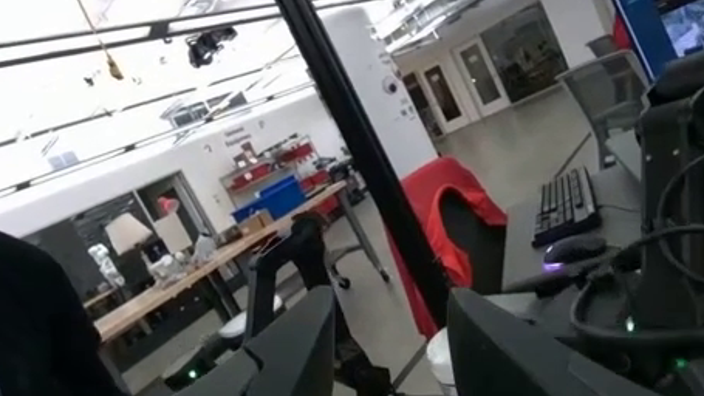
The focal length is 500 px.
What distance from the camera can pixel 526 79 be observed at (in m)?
5.09

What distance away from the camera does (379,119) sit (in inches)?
180.80

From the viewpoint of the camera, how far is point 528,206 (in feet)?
4.73

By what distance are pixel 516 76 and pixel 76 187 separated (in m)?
4.29

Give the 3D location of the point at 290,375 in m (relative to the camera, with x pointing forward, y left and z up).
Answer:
(0.066, 0.008, -0.024)

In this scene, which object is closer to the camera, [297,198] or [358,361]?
[358,361]

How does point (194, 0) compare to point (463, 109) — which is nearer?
point (194, 0)

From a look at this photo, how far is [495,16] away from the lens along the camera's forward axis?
5.07 meters

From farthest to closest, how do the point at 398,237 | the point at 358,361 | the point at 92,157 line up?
the point at 92,157 > the point at 358,361 > the point at 398,237

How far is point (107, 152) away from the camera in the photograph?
15.107 ft

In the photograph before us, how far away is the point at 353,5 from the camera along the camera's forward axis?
460.4cm

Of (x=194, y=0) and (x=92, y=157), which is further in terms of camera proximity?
(x=92, y=157)

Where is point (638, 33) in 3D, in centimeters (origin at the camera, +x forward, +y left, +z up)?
(124.2, -69.5, 39.9)

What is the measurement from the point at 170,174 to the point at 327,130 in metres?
1.68

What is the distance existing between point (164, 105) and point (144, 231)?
2.17m

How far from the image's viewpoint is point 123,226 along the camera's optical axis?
3.07 meters

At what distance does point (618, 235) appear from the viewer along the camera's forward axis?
39.62 inches

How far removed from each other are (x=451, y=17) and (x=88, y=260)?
13.510 feet

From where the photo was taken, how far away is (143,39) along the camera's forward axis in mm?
2844

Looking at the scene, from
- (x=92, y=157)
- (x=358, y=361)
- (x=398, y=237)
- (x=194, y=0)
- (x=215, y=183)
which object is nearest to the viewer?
(x=398, y=237)

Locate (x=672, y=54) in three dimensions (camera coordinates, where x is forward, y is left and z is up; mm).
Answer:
(1159, -727, 324)

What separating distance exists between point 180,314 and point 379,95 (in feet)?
8.34

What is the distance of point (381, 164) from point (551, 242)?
24.81 inches
